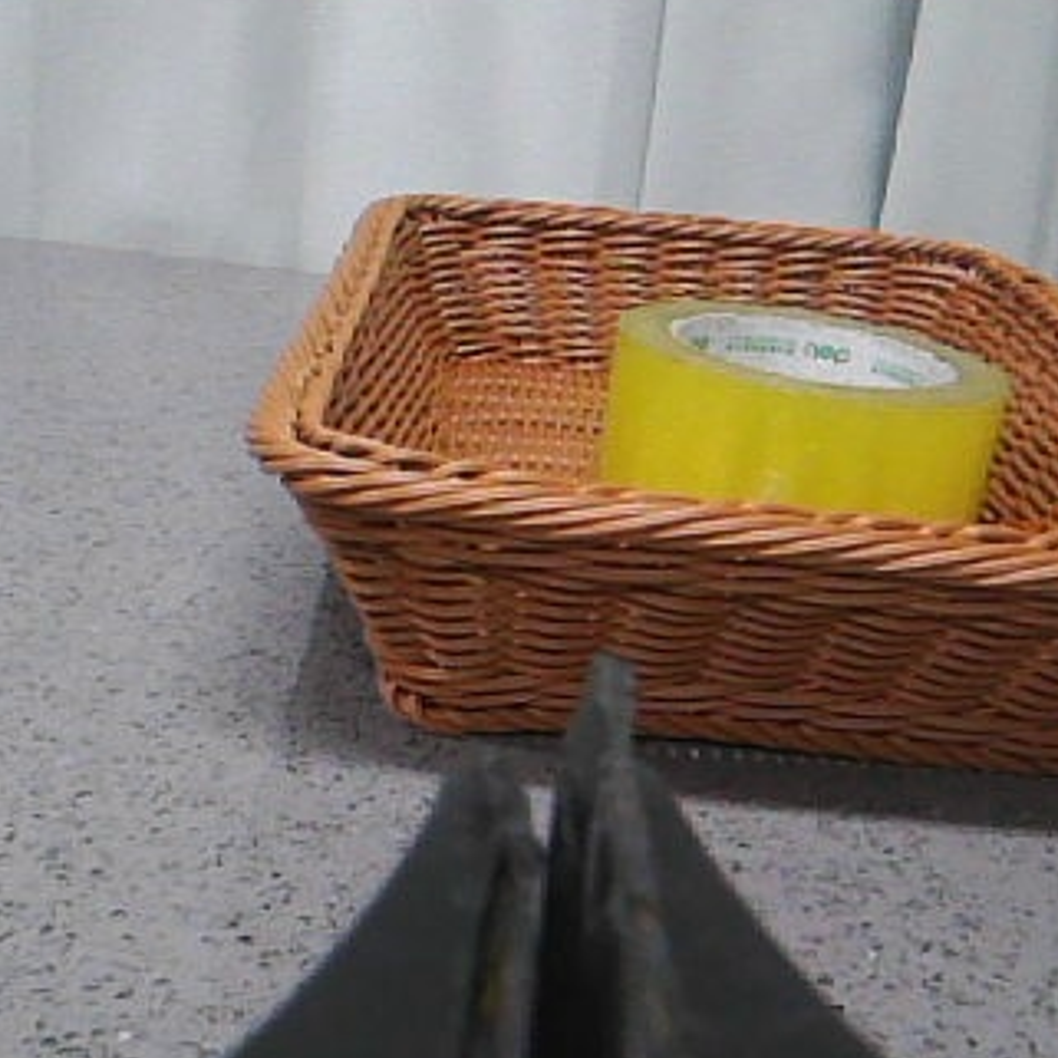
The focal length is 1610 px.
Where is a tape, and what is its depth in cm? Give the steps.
Location: (739, 400)
Edge pixels: (610, 389), (1000, 429)
Apparent span = √((1000 − 610)² + (429 − 389)²) = 392 px
Real span ≈ 10.5 cm
Depth = focal length × real span ÷ apparent span = 1610 × 10.5 ÷ 392 = 43.1 cm
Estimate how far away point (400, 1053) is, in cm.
7.8
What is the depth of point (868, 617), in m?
0.32
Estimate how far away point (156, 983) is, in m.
0.26
